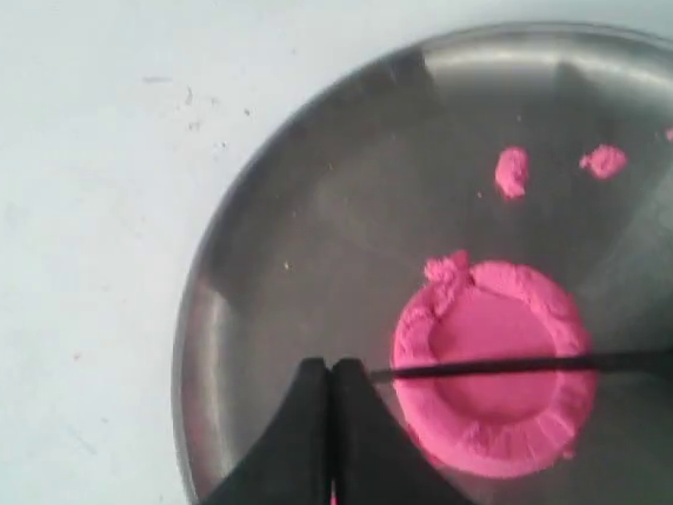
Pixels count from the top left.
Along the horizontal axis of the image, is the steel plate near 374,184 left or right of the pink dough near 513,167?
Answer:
Left.
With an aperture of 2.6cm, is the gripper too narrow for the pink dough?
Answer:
No.
